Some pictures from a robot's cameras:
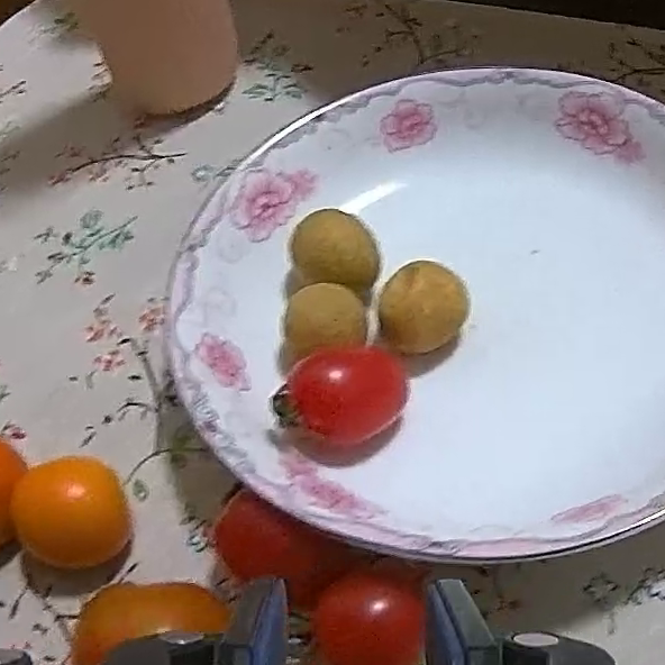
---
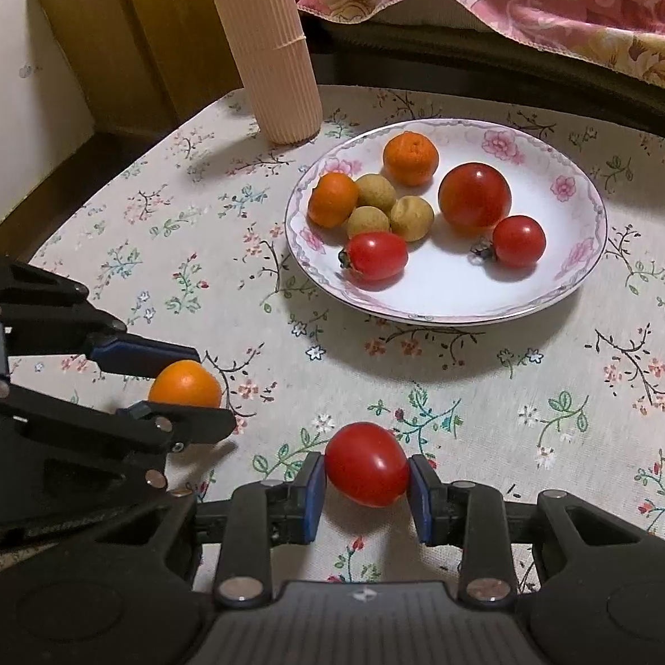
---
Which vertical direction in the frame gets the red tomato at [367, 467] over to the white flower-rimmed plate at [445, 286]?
up
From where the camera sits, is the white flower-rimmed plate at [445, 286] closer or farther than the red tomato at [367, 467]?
farther
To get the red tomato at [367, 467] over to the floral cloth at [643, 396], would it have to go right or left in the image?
right
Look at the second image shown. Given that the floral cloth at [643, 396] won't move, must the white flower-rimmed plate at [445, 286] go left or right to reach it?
right
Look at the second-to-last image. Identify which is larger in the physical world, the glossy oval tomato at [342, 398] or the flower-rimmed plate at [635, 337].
flower-rimmed plate
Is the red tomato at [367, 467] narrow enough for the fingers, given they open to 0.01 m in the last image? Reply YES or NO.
NO
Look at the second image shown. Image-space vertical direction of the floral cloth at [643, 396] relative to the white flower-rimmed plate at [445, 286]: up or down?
down
